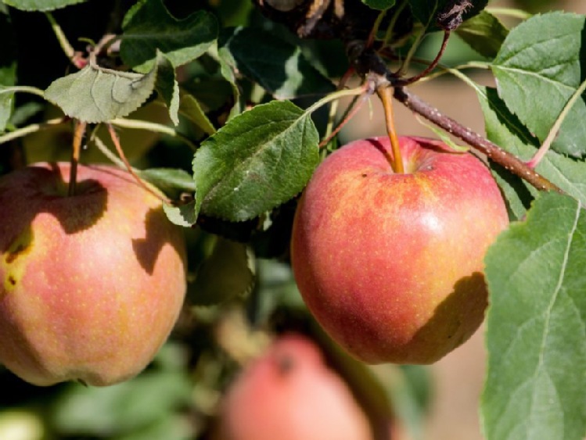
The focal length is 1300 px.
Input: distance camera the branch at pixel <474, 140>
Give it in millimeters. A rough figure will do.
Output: 437
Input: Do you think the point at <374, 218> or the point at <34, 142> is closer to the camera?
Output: point at <374, 218>
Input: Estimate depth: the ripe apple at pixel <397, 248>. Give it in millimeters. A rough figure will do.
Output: 419
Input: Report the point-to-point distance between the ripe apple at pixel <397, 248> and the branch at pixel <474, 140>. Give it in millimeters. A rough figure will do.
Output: 48
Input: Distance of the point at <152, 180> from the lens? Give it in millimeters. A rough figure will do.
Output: 475
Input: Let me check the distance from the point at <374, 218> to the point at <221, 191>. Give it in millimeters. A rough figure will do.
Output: 52
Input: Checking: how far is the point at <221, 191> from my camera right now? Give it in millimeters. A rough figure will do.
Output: 430
